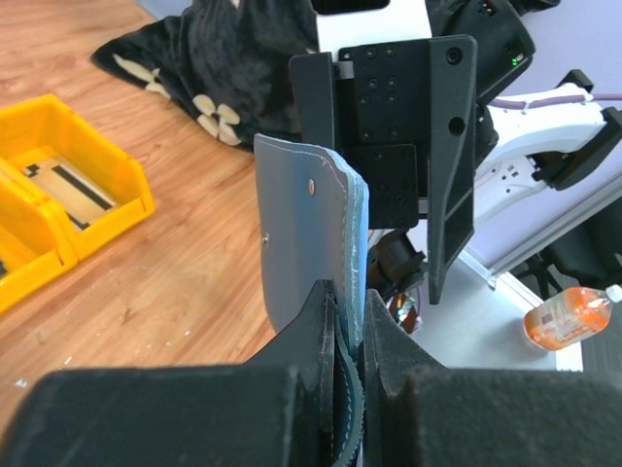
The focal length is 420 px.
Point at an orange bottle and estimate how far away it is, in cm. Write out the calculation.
Location: (571, 316)
Opposite edges: (563, 291), (586, 337)
Span in the image = √((586 - 563)² + (337 - 291)²) = 51 px
True span ≈ 10.2 cm
Depth = focal length · true span / span in the image = 420 · 10.2 / 51 = 84.0 cm
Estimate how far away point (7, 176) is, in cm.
42.7
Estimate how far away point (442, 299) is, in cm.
83.6
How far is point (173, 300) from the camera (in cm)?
53.3
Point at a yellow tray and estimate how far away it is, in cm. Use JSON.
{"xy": [30, 131], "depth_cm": 51.4}
